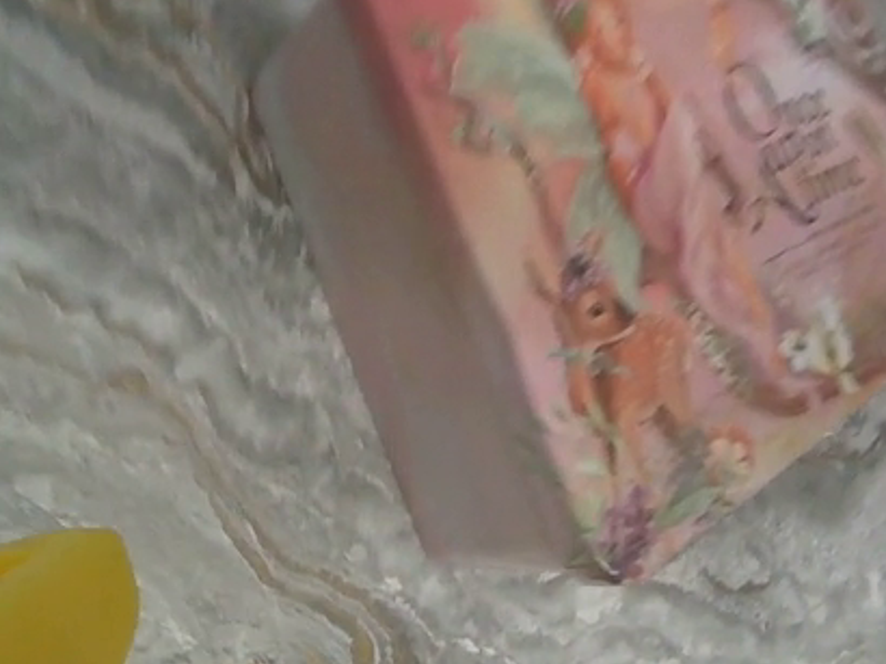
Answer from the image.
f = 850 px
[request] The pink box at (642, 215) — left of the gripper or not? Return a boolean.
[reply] false
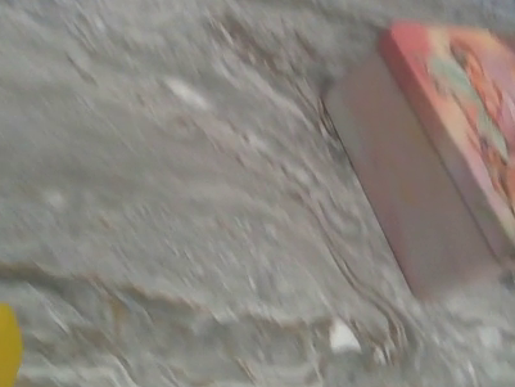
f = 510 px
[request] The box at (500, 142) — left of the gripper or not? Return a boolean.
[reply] false
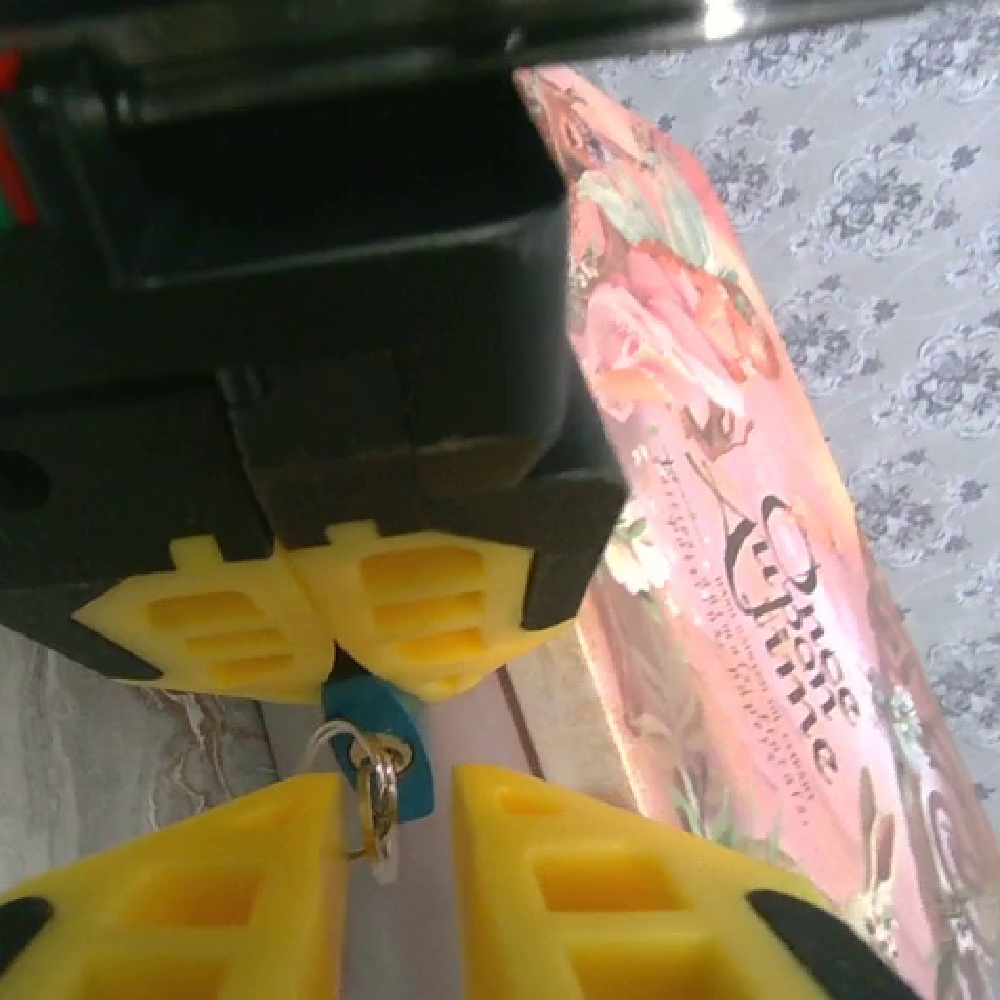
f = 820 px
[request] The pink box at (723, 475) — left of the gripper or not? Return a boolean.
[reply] false
